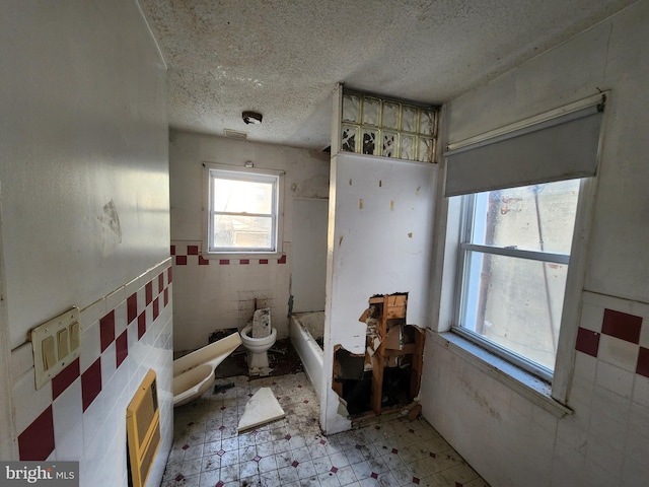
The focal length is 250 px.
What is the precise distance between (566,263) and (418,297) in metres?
0.87

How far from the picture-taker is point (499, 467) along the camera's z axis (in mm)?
1357

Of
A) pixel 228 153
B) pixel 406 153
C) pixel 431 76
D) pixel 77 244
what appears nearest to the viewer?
pixel 77 244

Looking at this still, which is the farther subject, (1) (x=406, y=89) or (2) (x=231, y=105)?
(2) (x=231, y=105)

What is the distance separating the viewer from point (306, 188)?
2.93 meters

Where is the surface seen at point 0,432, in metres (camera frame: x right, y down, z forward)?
(-0.52, 0.30, 0.40)

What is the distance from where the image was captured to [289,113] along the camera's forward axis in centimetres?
197

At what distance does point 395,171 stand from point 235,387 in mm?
2218

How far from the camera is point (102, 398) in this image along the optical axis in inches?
29.3

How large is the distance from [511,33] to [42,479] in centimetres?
205

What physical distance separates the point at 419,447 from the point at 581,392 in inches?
40.4

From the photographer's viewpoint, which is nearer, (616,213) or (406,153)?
(616,213)

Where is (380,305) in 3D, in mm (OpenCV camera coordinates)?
(406, 449, 1800)

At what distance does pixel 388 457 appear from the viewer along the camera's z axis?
5.13 feet

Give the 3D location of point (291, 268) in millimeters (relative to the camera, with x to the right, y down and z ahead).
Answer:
(-391, 295, 2961)

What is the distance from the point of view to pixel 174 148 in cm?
247

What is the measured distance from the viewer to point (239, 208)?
2787 millimetres

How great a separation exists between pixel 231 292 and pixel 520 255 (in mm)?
2561

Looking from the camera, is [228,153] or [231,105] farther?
[228,153]

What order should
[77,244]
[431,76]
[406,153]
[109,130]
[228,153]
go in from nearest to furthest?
[77,244]
[109,130]
[431,76]
[406,153]
[228,153]

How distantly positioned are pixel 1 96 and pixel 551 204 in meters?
1.87

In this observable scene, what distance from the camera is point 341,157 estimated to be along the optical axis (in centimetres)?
159

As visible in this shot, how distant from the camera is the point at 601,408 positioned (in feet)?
3.27
